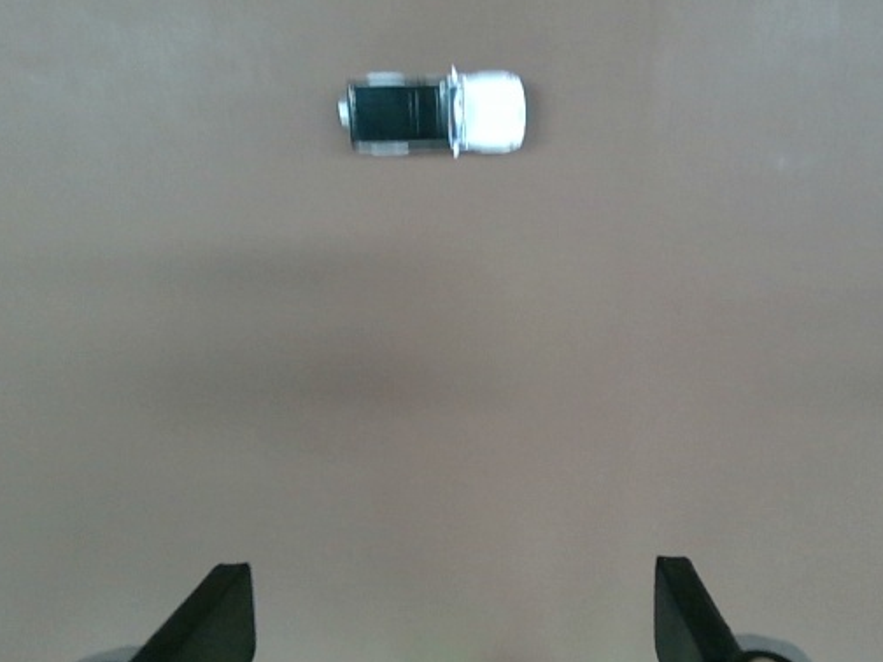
1. Which side of the fingers is the white jeep toy at (438, 114) on, and how far over?
[a] right: 35 mm
[b] left: 35 mm
b
2. tcp to the white jeep toy at (438, 114) along the approach axis, how far
[a] 206 mm
[b] 551 mm
[c] 126 mm
[d] 337 mm
d
